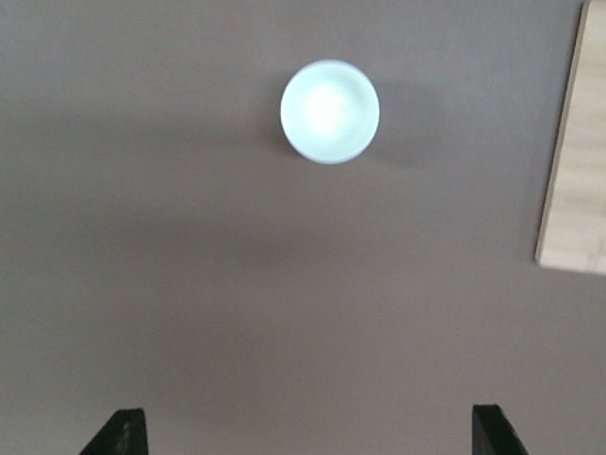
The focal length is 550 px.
### What's the camera's distance to the spot at <66, 133>?
0.536 meters

### Point to a cutting board, then give the depth in metres.
<598, 156>, 0.466 meters

### depth from camera for the spot at <558, 144>
0.476 meters

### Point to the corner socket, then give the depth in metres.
I don't see a corner socket.

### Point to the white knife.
I don't see the white knife anywhere in the frame.

